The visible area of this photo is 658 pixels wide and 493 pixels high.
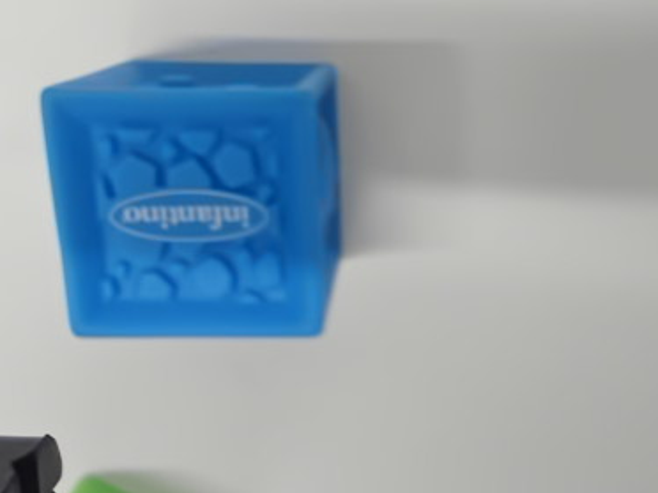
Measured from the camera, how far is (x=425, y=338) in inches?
9.69

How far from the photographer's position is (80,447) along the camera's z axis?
268mm

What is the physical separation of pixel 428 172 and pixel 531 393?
70 millimetres

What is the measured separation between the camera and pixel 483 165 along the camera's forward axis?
23.0 cm

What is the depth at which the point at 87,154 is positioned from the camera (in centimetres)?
18.9

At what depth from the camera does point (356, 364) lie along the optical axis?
0.823 ft

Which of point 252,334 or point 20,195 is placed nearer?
point 252,334

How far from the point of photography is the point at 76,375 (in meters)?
0.261

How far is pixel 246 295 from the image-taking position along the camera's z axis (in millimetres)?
194

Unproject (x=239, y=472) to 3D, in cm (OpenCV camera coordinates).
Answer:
(-2.5, 6.5, 26.5)

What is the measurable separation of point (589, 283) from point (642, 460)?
0.185 feet

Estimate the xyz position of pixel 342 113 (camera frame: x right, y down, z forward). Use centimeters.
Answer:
(0.3, -3.4, 23.1)

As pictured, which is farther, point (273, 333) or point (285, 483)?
point (285, 483)

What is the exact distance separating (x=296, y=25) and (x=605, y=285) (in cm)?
10.6

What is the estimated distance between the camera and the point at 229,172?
0.612 ft

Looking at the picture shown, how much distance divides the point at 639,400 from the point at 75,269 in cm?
15.2

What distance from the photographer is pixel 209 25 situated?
0.747 ft

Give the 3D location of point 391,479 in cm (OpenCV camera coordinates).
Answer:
(1.8, 6.7, 26.0)

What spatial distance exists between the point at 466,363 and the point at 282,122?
99 millimetres

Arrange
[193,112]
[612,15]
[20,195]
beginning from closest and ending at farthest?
1. [193,112]
2. [612,15]
3. [20,195]

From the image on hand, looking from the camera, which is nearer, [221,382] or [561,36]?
[561,36]

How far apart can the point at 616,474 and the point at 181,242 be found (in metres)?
0.144

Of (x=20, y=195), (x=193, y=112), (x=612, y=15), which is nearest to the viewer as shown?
(x=193, y=112)
